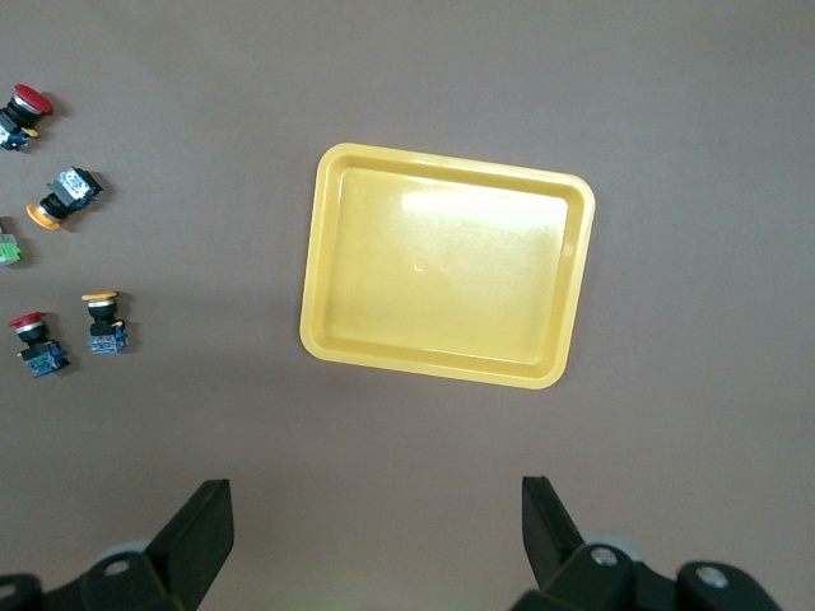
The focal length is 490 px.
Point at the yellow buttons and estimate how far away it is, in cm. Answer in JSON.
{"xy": [65, 199], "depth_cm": 59.3}
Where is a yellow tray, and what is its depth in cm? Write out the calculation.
Position in the image: (447, 281)
Edge pixels: (308, 247), (579, 286)
Size in pixels = √((579 − 308)² + (286 − 247)²) = 274 px
Actual size ≈ 33.3 cm
Distance from the camera = focal length × actual size / size in pixels = 490 × 33.3 / 274 = 59.6 cm
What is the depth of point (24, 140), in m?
0.596
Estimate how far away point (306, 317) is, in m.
0.610
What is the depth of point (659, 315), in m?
0.623
